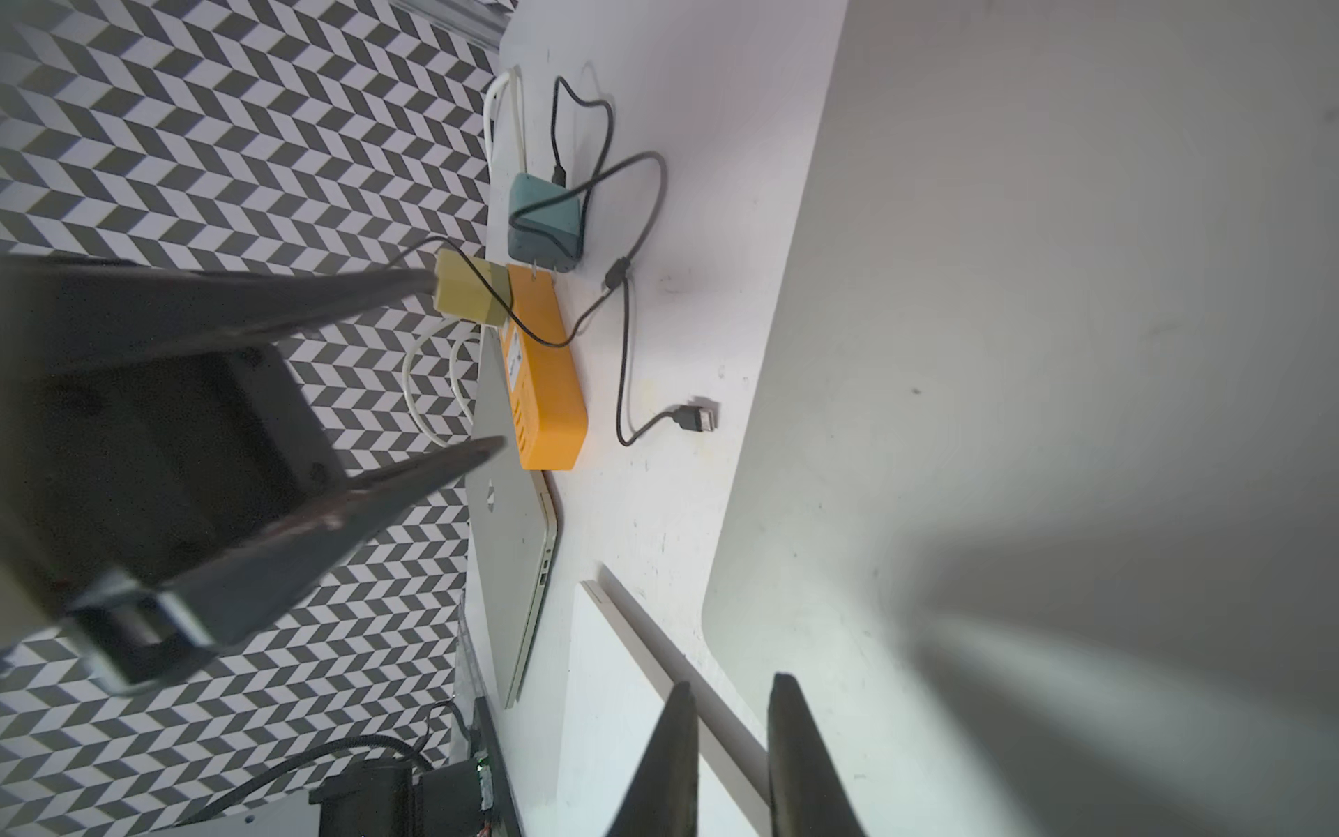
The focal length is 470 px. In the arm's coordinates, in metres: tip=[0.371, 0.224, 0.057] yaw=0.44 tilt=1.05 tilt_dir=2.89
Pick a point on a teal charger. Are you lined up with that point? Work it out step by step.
Teal charger: at (546, 231)
Going straight down, the gripper lands at: (851, 662)
Offset right in the picture ≈ -0.198 m
Offset up in the picture ≈ 0.188 m
Picture right, in the arm's axes = (cos(yaw), sin(yaw)) = (cos(0.44), sin(0.44)) = (0.905, 0.426)
Picture up, in the arm's axes = (-sin(yaw), cos(yaw)) = (-0.426, 0.905)
Move = offset right · picture right + offset up · picture up = -0.198 · (0.905, 0.426) + 0.188 · (-0.426, 0.905) = (-0.259, 0.086) m
New position = tip + move = (0.371, 0.224) + (-0.259, 0.086) = (0.112, 0.310) m
Distance to move = √((-0.259)² + 0.086²) = 0.273 m
Lined up (within 0.02 m)? 0.273 ≥ 0.02, so no
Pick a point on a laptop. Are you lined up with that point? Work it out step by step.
Laptop: at (513, 521)
Going straight down, the gripper lands at: (851, 662)
Offset right in the picture ≈ -0.319 m
Offset up in the picture ≈ 0.017 m
Picture right, in the arm's axes = (cos(yaw), sin(yaw)) = (cos(0.44), sin(0.44)) = (0.905, 0.426)
Picture up, in the arm's axes = (-sin(yaw), cos(yaw)) = (-0.426, 0.905)
Move = offset right · picture right + offset up · picture up = -0.319 · (0.905, 0.426) + 0.017 · (-0.426, 0.905) = (-0.296, -0.121) m
New position = tip + move = (0.371, 0.224) + (-0.296, -0.121) = (0.075, 0.103) m
Distance to move = √((-0.296)² + (-0.121)²) = 0.320 m
Lined up (within 0.02 m)? 0.320 ≥ 0.02, so no
